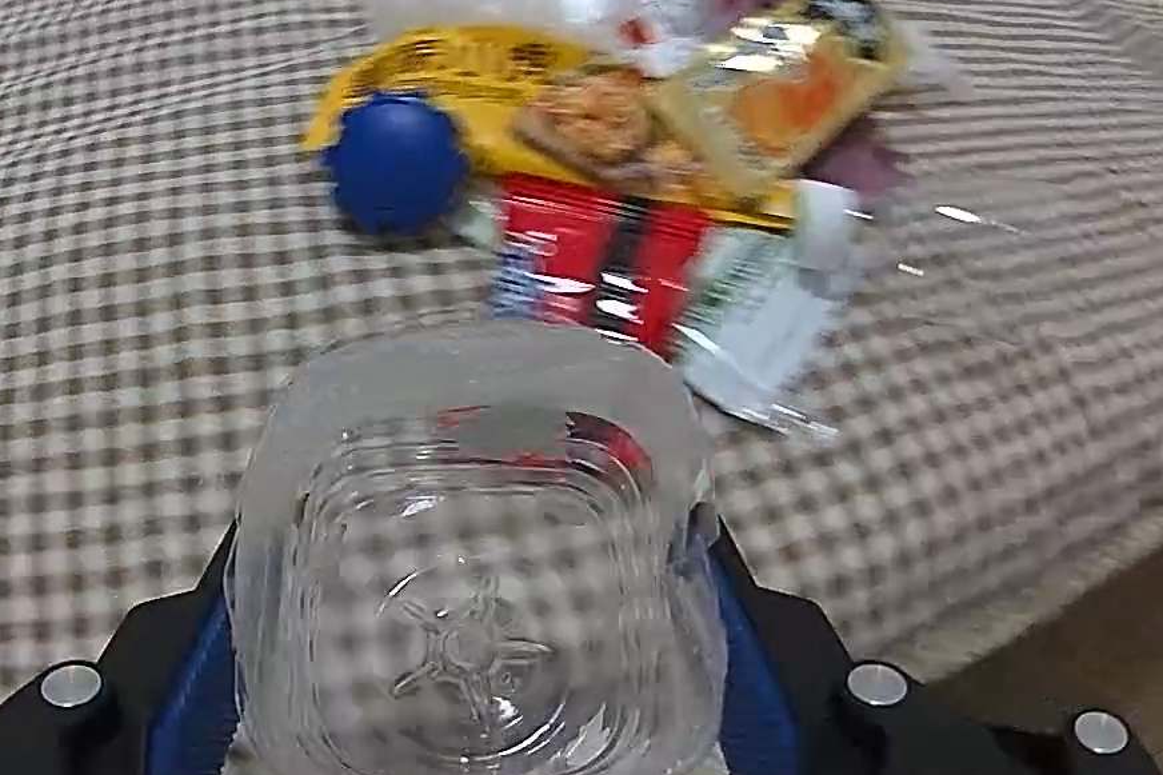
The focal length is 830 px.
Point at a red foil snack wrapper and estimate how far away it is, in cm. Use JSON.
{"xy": [587, 258], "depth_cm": 26.3}
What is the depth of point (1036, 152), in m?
0.377
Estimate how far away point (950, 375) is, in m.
0.275
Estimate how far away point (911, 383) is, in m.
0.271
